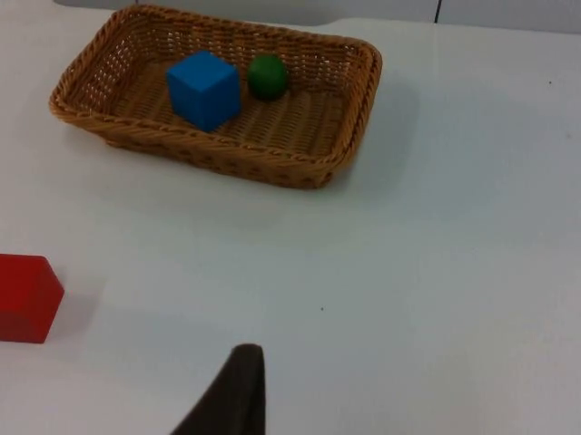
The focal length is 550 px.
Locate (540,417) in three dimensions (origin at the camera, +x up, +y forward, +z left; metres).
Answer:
(-0.129, 0.388, -0.175)

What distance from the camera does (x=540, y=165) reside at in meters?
0.555

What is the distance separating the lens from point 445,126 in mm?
595

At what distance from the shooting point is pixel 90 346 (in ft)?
1.384

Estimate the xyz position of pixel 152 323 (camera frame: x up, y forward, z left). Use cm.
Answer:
(-7.1, 43.4, 10.8)

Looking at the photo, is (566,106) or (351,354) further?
(566,106)

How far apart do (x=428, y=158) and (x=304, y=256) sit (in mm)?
181

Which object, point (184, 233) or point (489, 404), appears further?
point (184, 233)

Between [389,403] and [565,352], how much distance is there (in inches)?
5.62

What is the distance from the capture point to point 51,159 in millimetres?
556

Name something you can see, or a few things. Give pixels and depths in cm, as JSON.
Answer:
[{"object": "basket", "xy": [300, 169], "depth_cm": 47.1}, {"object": "green ball", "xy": [268, 76], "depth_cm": 57.7}, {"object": "blue cube", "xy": [203, 89], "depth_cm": 52.3}]

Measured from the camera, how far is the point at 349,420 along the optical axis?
386 millimetres

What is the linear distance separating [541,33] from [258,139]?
420 millimetres

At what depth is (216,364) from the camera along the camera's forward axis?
0.412 m

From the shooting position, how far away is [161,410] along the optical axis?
1.278ft

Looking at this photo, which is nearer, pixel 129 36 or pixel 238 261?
pixel 238 261

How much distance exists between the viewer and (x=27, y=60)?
0.673m

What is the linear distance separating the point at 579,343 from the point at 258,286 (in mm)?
252
